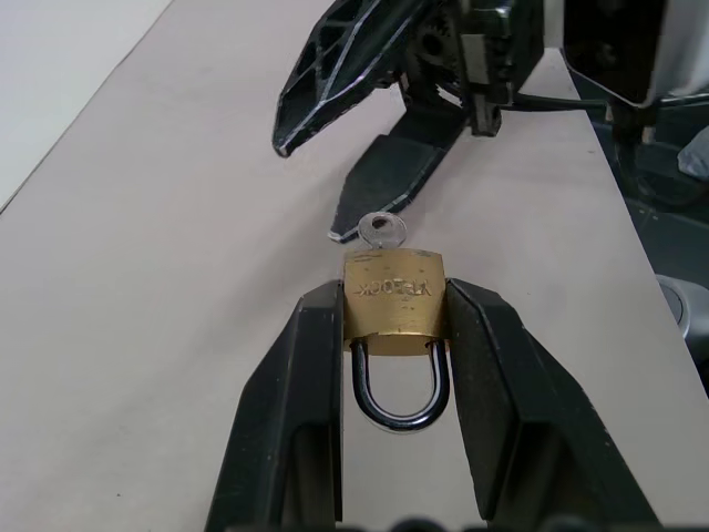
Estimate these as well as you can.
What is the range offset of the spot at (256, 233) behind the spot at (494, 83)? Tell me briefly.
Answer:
94 mm behind.
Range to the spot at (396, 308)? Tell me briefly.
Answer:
About 93 mm.
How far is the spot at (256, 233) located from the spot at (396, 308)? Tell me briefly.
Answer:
Approximately 159 mm.
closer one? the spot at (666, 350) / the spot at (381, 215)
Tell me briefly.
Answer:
The spot at (381, 215) is in front.
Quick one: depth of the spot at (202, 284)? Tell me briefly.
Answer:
Roughly 215 mm from the viewpoint.
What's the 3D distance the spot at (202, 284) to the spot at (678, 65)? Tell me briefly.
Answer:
Looks like 203 mm.
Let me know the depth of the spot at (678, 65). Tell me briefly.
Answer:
126 mm or so.
